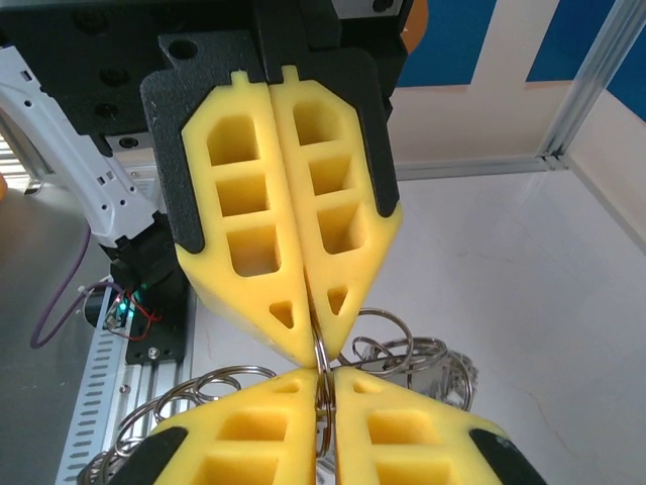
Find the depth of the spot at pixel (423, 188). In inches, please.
28in
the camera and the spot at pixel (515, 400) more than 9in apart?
Yes
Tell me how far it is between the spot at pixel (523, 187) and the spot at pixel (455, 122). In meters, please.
0.18m
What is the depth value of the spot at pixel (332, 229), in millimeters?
92mm
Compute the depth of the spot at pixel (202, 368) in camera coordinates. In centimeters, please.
49cm
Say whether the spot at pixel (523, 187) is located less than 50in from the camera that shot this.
Yes
